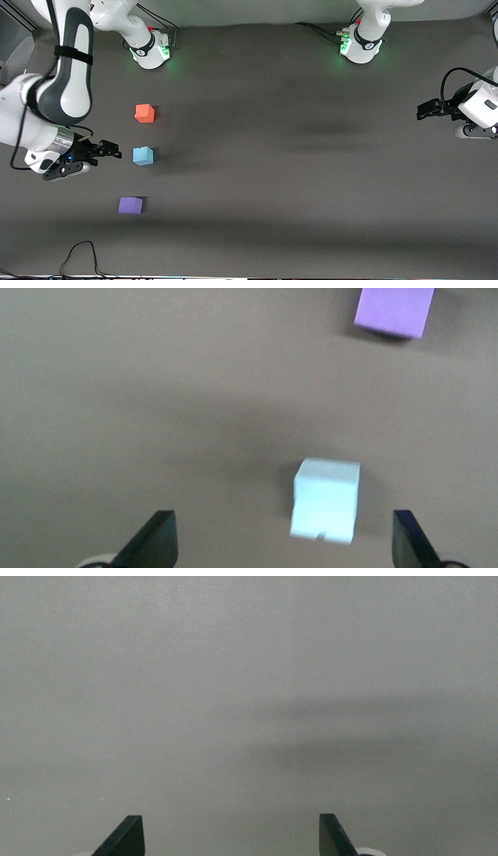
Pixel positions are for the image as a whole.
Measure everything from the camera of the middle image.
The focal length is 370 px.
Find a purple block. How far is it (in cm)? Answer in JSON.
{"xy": [397, 296], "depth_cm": 33.2}
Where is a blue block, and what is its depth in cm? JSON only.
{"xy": [325, 500], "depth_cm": 35.3}
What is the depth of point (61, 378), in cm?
46.5
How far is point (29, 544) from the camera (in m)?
0.501
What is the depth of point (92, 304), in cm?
44.7
